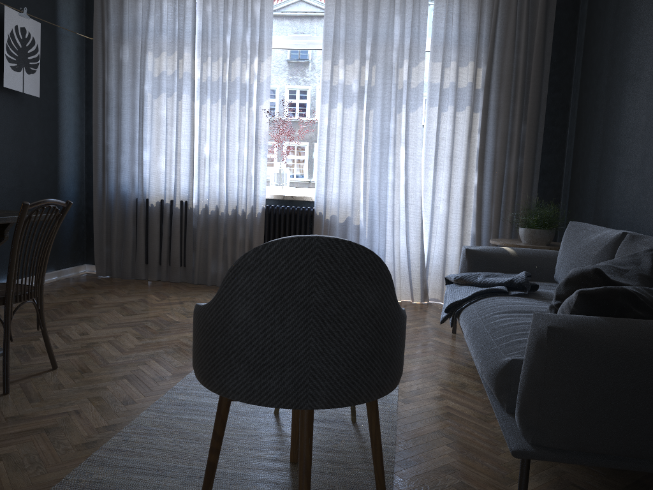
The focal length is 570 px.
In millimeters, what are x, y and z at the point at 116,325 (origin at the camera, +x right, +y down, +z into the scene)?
(-1318, 449, 3546)

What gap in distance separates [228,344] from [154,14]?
170 inches

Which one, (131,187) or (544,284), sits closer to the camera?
(544,284)

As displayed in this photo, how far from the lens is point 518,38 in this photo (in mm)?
4479

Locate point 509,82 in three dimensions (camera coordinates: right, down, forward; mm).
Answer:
(1449, -1359, 4486)

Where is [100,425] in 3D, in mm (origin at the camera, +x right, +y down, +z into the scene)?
(-847, 641, 2119)

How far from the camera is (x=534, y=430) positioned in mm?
1623

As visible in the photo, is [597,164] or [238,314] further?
[597,164]

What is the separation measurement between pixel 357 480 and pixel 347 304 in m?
0.71

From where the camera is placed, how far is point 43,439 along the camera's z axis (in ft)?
6.50

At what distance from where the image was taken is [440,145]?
4.61 meters

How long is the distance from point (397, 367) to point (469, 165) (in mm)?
3306

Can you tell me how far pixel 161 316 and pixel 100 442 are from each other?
1.89m

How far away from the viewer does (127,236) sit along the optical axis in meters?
5.12

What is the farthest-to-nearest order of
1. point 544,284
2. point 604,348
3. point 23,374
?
point 544,284
point 23,374
point 604,348

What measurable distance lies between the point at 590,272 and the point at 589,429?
555 millimetres

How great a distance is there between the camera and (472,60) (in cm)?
456

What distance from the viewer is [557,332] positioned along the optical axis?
1.52 metres

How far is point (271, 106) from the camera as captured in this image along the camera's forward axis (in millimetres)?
5213

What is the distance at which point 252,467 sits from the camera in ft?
6.07

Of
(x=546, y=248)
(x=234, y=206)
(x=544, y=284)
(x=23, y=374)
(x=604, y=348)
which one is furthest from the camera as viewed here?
(x=234, y=206)

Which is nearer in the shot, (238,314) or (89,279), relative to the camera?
(238,314)

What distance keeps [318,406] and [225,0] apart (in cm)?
421
